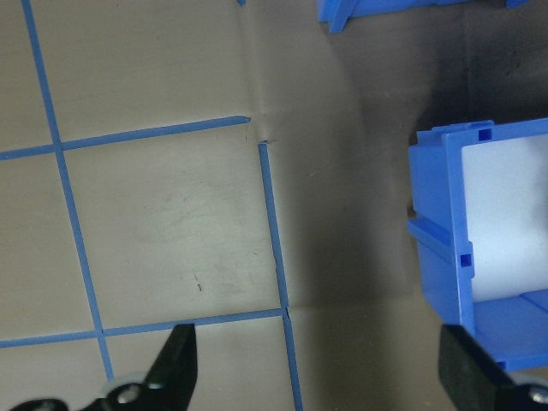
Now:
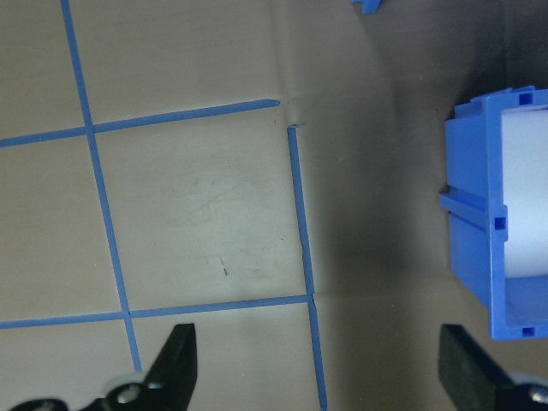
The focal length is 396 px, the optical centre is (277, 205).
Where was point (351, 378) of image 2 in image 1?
[326, 388]
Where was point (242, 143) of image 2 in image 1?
[214, 159]
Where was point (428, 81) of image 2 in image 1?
[394, 98]
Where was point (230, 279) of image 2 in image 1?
[204, 295]
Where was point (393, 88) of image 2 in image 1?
[360, 105]
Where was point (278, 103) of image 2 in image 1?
[249, 119]
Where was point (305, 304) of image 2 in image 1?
[279, 317]
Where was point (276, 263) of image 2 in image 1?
[250, 277]
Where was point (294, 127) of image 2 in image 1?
[264, 143]
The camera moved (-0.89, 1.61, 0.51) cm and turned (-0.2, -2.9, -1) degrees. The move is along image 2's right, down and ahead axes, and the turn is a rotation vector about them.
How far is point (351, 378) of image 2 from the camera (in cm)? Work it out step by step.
Match in image 1: (326, 388)
Lens distortion: small
With the camera's turn undone = (326, 388) rotated by (0.2, 2.9, 1) degrees = (343, 389)
Shift in y = 389 - 378 = 11 px
Pixels from centre = 389 - 205 = 184 px
Depth = (focal length × move down - pixels from centre × move ahead) / shift = (396 × 1.61 - 184 × 0.51) / 11 = (637.56 - 93.84) / 11 = 543.72 / 11 = 49.4 cm
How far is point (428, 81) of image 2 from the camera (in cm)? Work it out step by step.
Match in image 1: (394, 98)
Lens distortion: small
With the camera's turn undone = (394, 98) rotated by (0.2, 2.9, 1) degrees = (418, 97)
Shift in y = 97 - 81 = 16 px
Pixels from centre = 97 - 205 = -108 px
Depth = (focal length × move down - pixels from centre × move ahead) / shift = (396 × 1.61 - (-108) × 0.51) / 16 = (637.56 - (-55.08)) / 16 = 692.64 / 16 = 43.3 cm
